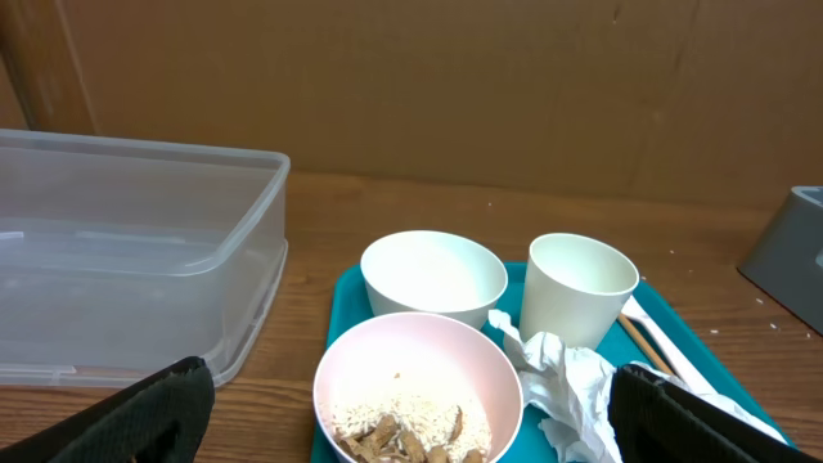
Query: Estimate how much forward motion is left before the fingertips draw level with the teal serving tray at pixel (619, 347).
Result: About 7.8 in, forward only.
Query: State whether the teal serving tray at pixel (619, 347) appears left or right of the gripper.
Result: Looks like right.
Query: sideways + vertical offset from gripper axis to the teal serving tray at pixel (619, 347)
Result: Shift 6.7 in right and 6.5 in down.
